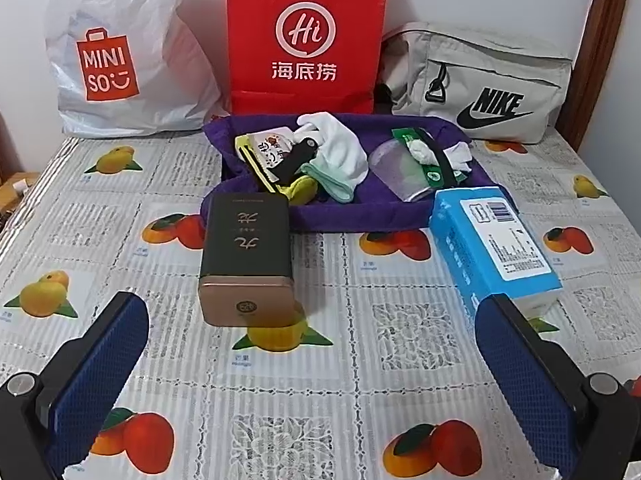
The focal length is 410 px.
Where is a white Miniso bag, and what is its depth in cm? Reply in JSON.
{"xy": [118, 38], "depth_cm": 46.6}
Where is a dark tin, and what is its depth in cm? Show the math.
Pixel: (245, 259)
Endpoints: (201, 261), (291, 258)
Span in the image = √((291 − 201)² + (261 − 258)²) = 90 px
True span ≈ 7.7 cm
Depth = focal length × true span ÷ span in the image = 410 × 7.7 ÷ 90 = 35.1 cm
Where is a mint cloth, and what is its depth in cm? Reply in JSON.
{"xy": [329, 179], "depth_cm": 47.8}
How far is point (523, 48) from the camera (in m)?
0.617
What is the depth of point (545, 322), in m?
0.377
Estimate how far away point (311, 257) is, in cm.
43.7
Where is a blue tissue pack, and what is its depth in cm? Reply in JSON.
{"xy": [494, 246], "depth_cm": 38.3}
